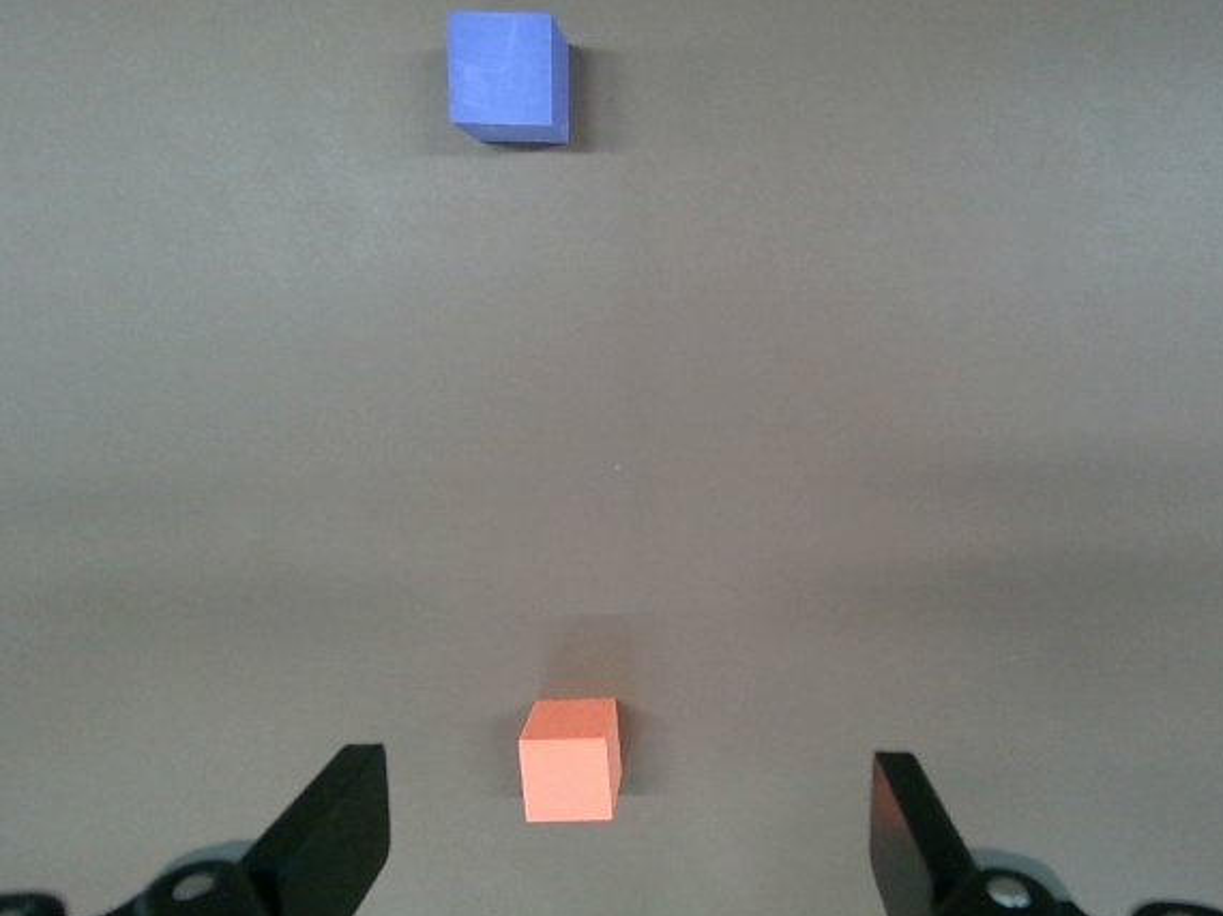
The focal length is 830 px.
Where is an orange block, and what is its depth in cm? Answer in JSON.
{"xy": [571, 758], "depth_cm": 56.5}
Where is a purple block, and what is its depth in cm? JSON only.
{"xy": [511, 76], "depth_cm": 47.1}
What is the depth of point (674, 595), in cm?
59.9
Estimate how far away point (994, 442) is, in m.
0.573
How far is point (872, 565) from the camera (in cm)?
59.2
